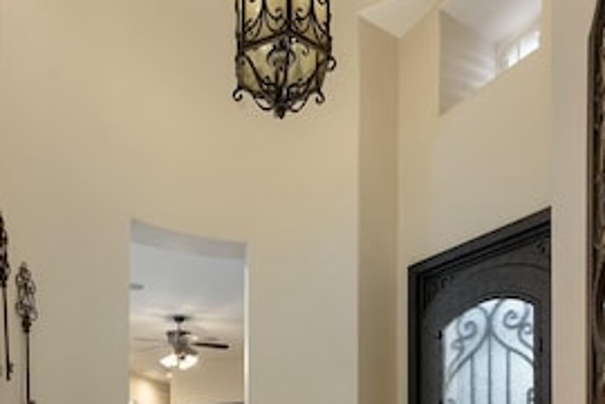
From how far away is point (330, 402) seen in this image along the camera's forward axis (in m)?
7.27

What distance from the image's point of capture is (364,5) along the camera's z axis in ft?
24.1

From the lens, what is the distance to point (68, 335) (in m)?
5.81

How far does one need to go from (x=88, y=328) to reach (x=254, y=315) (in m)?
1.62

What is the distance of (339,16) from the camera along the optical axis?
292 inches

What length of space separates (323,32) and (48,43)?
1480mm

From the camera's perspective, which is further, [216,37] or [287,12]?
[216,37]

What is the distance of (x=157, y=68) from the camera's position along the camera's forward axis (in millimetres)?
6870

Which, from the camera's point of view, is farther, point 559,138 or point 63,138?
point 63,138

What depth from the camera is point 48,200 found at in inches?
222

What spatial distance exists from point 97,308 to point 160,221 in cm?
84

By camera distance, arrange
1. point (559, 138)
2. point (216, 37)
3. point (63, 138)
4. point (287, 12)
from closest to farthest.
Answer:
point (559, 138), point (287, 12), point (63, 138), point (216, 37)

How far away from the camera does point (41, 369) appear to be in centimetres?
552

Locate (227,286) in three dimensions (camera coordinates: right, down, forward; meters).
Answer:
(-0.68, 0.76, 10.64)

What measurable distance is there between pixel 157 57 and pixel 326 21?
1.98 m

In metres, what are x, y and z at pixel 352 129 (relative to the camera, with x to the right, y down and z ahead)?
(0.31, -0.46, 7.43)

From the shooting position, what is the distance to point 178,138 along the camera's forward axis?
699cm

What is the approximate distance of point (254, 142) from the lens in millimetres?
7406

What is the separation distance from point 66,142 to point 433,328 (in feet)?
8.36

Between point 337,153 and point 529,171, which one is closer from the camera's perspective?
point 529,171

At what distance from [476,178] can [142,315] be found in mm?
6964

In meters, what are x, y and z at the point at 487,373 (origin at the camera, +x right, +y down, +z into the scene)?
(1.00, 0.93, 6.53)

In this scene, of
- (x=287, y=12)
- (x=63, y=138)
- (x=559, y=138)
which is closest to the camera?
(x=559, y=138)
